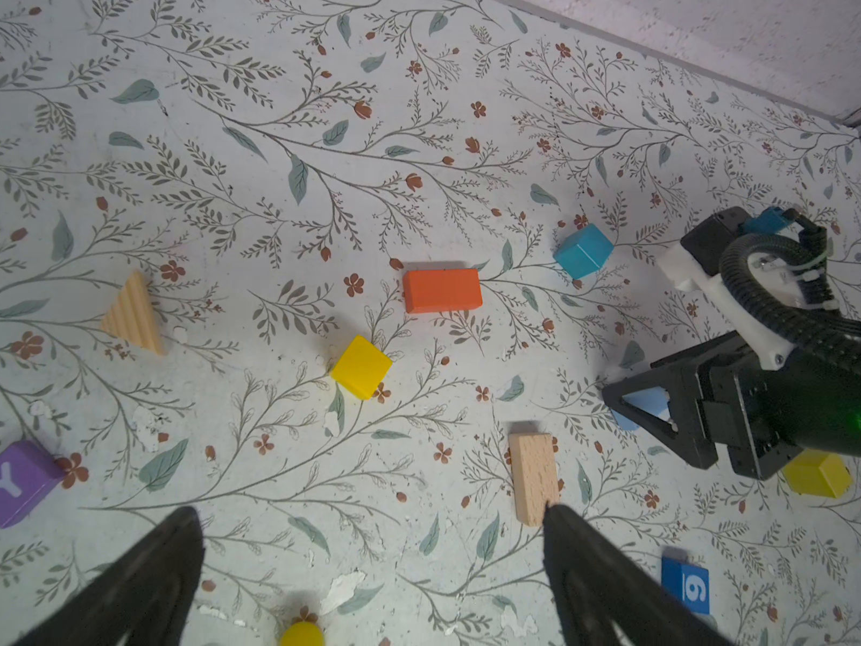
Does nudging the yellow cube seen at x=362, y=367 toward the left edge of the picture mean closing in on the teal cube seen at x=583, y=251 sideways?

no

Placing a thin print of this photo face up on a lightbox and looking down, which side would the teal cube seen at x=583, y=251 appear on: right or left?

right

